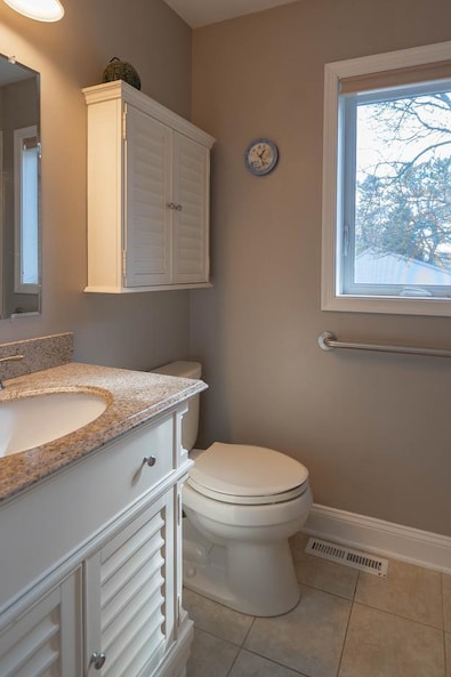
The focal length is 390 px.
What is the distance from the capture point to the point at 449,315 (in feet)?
4.68

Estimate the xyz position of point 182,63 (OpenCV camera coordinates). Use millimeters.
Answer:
(-208, -1341, 1694)

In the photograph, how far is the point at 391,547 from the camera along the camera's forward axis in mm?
1736

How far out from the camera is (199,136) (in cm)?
161

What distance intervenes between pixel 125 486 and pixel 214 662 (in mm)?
805

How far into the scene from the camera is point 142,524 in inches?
40.2

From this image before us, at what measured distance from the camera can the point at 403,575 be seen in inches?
64.7

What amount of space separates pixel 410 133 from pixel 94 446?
1594 millimetres

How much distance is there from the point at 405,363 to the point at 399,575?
2.73 feet

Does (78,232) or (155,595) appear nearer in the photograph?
(155,595)

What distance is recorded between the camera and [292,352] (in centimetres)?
177

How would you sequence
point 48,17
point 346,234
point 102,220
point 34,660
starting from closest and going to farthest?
1. point 34,660
2. point 48,17
3. point 102,220
4. point 346,234

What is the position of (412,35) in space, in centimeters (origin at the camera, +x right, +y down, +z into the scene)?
(75, -122, 128)

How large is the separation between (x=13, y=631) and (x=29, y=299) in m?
0.81

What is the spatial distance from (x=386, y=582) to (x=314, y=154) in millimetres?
1749

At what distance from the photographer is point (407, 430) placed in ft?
5.28

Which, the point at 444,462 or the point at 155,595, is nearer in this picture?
the point at 155,595

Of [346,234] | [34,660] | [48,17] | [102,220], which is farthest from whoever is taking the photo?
[346,234]

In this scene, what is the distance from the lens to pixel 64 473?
785 millimetres

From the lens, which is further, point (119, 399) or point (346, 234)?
point (346, 234)

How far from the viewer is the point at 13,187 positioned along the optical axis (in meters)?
1.14

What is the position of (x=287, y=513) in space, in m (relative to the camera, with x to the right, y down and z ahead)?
(0.22, 0.56, 1.41)

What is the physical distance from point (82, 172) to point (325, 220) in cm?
96
